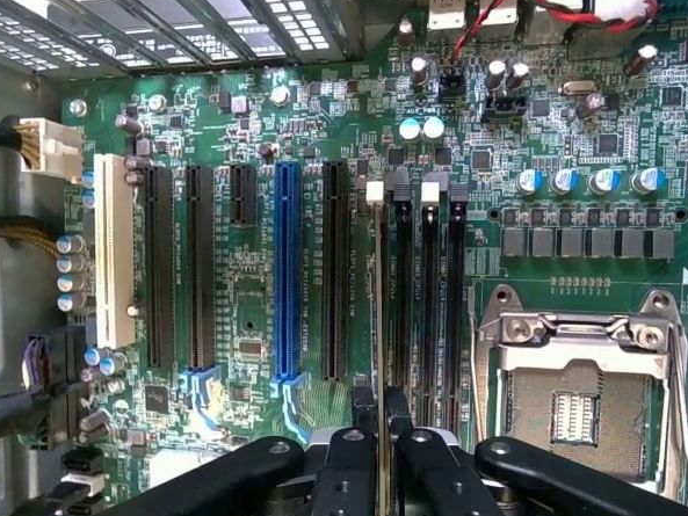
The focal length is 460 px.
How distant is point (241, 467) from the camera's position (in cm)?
9.3

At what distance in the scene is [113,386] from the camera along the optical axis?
0.21m

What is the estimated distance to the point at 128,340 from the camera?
0.21m

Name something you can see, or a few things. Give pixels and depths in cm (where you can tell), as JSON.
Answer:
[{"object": "ram", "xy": [379, 310]}, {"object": "open processor socket", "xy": [574, 392], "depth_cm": 17.4}]

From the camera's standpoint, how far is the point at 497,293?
0.18 m

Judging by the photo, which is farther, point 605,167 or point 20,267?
point 20,267

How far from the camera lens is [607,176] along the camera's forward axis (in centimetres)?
16.5

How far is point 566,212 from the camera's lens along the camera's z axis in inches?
6.90

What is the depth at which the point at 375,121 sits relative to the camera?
0.19 metres

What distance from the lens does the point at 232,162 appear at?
0.20 metres

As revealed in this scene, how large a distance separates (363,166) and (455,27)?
61mm

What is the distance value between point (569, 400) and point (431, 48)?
14.8 cm

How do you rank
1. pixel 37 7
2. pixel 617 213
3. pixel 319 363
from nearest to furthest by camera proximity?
1. pixel 37 7
2. pixel 617 213
3. pixel 319 363

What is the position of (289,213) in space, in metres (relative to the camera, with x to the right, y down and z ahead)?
(-0.022, -0.018, 0.189)

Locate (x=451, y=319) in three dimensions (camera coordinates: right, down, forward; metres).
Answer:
(0.043, 0.025, 0.182)

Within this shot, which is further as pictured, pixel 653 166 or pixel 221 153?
pixel 221 153

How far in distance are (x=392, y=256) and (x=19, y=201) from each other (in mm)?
170

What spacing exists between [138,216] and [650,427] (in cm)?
22.9
